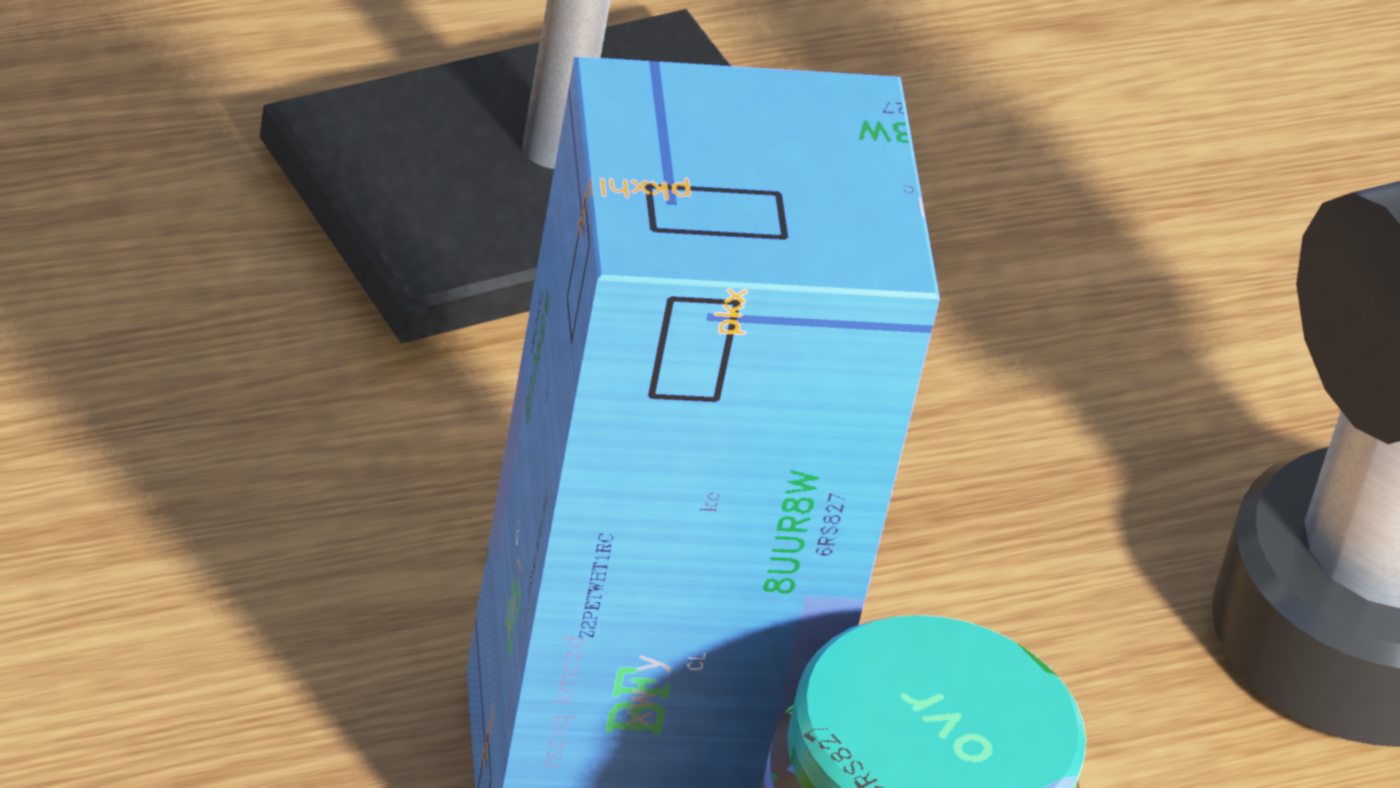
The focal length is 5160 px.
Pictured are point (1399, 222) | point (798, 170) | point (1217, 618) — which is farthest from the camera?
point (1217, 618)

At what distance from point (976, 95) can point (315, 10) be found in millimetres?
182

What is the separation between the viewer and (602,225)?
41.61 inches

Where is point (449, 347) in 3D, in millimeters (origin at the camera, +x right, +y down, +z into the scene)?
(-63, -12, 1306)

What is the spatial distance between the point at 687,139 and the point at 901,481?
23.4 cm

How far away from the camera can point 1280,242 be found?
1.39 m

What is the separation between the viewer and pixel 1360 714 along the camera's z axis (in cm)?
124.1

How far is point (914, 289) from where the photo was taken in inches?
41.62

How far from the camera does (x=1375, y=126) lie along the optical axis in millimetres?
1430

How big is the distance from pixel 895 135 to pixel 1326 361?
16.1 cm

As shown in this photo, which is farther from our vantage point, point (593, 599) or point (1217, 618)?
point (1217, 618)

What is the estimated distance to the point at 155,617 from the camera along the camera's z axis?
1.22 meters

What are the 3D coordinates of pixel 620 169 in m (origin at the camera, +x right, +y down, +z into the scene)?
(-0.017, -0.047, 1.071)

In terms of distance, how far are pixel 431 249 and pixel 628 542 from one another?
0.750 ft

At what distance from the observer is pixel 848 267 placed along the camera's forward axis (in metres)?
1.06

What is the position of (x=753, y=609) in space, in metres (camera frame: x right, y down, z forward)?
(0.012, 0.047, 1.116)

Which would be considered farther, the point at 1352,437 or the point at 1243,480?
the point at 1243,480

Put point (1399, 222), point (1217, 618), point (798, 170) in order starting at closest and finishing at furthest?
1. point (798, 170)
2. point (1399, 222)
3. point (1217, 618)

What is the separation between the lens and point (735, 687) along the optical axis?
1.13 metres

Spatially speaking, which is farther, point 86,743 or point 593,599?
point 86,743

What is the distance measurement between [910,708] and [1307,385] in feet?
0.96

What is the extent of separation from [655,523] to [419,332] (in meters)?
0.22

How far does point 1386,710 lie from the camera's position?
4.065ft
